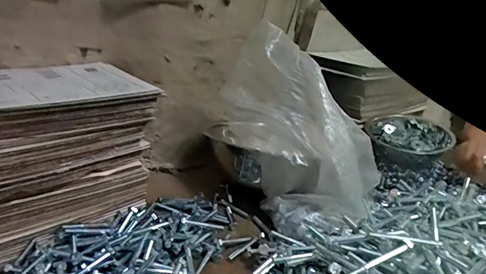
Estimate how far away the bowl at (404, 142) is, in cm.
105.0
